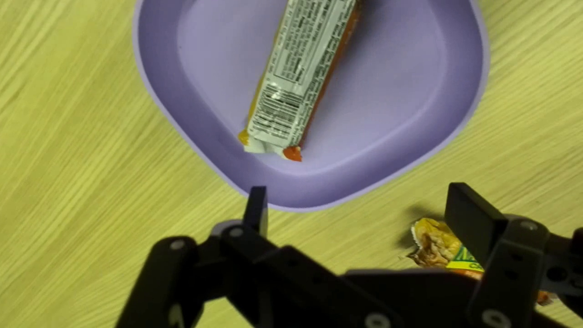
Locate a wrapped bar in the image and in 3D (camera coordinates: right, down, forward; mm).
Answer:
(299,77), at (3, -52, 198)

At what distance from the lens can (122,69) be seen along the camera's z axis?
240 mm

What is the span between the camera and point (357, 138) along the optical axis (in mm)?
243

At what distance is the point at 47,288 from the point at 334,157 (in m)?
0.351

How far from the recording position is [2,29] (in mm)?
238

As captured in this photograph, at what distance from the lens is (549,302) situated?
10.70 inches

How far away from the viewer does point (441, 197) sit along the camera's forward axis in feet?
0.849

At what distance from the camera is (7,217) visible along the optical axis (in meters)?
0.323

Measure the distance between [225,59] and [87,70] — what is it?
0.105m

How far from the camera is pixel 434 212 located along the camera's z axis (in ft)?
0.872

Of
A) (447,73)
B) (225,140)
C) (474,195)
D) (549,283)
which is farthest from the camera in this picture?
(225,140)

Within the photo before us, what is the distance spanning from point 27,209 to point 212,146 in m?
0.214

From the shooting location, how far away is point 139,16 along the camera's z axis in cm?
18.3

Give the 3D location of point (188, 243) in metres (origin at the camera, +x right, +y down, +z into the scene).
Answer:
(-0.035, 0.026, 0.110)

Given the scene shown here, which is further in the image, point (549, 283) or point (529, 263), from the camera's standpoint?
point (549, 283)

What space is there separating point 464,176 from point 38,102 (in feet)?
1.088

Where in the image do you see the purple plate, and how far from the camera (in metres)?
(391, 90), 0.224 metres

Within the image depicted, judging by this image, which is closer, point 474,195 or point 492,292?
point 492,292

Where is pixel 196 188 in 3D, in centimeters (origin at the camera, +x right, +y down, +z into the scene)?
(-8.2, 2.1, 28.1)
